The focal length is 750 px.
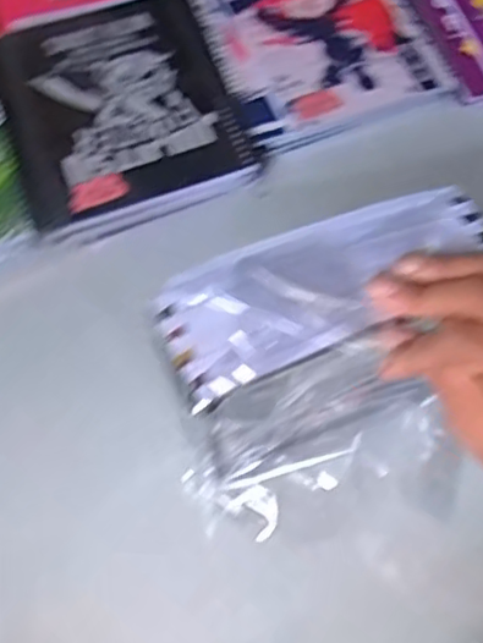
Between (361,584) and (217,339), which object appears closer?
(217,339)

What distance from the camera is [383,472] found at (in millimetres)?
492

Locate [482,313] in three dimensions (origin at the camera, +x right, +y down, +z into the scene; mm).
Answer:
(97, -3, 299)

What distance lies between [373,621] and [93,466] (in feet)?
0.641

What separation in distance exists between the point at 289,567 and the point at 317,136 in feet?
1.031

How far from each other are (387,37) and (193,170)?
0.200 metres

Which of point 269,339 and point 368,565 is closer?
point 269,339

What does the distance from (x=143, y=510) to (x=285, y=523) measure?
0.089 metres

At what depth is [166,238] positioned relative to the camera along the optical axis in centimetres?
54.8

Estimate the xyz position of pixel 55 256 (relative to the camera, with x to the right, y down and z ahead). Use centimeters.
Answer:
(-12.9, -4.6, 52.8)

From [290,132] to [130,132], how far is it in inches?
4.85

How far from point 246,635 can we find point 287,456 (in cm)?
10.4

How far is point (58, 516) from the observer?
486 millimetres

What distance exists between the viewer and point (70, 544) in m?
0.482

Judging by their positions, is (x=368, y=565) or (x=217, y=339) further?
(x=368, y=565)

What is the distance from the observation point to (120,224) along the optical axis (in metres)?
0.540

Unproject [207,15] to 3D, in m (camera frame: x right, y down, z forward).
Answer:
(-0.030, -0.261, 0.618)

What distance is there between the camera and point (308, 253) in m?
0.336

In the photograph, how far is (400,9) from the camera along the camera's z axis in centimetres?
61.4

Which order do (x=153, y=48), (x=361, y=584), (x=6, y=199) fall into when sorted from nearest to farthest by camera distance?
1. (x=361, y=584)
2. (x=6, y=199)
3. (x=153, y=48)

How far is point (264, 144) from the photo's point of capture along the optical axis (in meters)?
0.570

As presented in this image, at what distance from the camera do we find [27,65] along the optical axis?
1.931ft

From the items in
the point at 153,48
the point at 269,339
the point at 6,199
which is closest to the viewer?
the point at 269,339
